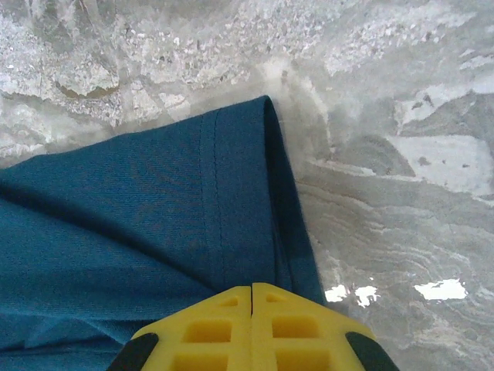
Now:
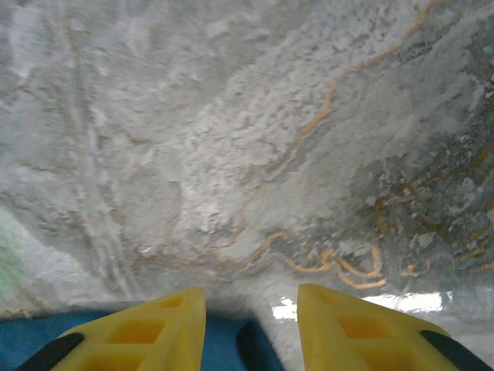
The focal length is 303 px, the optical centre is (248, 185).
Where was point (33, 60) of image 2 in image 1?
out of view
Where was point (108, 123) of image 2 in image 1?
out of view
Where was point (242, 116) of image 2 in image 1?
out of view
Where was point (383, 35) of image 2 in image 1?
out of view
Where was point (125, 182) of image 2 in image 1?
out of view
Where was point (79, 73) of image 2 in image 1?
out of view
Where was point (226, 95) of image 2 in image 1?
out of view
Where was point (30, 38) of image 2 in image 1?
out of view
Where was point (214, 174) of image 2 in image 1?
out of view
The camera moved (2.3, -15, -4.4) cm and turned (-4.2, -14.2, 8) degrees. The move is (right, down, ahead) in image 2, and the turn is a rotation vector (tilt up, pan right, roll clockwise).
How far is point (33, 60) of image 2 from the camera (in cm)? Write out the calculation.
Same point in image 1: out of view, so can't triangulate
Depth by eye: about 17.8 cm
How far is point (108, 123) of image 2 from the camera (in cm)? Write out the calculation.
Same point in image 1: out of view, so can't triangulate
Depth by eye: about 16.0 cm
